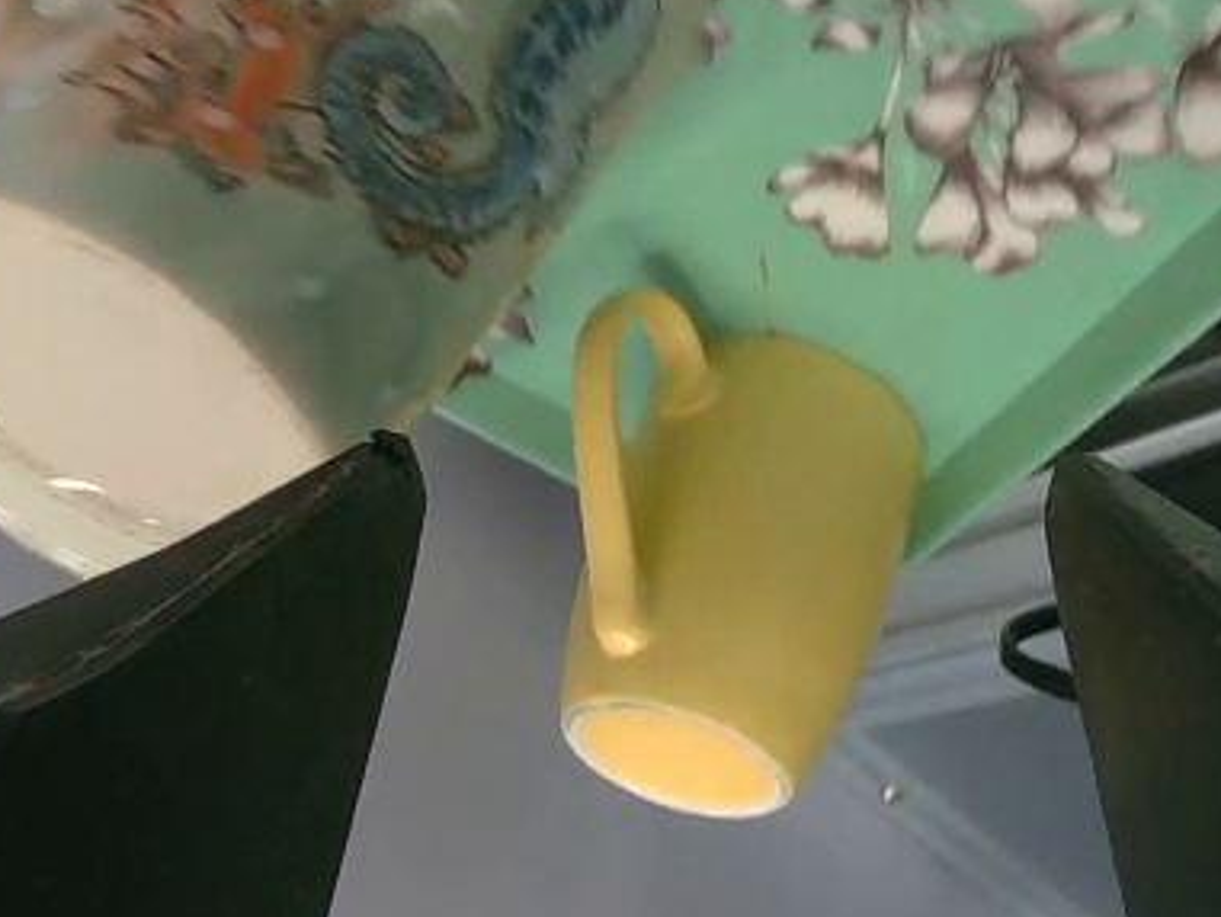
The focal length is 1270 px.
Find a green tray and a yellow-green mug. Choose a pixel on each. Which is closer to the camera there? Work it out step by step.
Green tray: at (1043, 84), depth: about 25.5 cm
Yellow-green mug: at (745, 533), depth: about 29.6 cm
Compare the depths: 25.5 < 29.6
Closer: green tray
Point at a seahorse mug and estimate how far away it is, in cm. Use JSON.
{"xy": [222, 206], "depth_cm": 15.6}
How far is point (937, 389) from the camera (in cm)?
32.9
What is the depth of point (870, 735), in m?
0.476
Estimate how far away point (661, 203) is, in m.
0.308
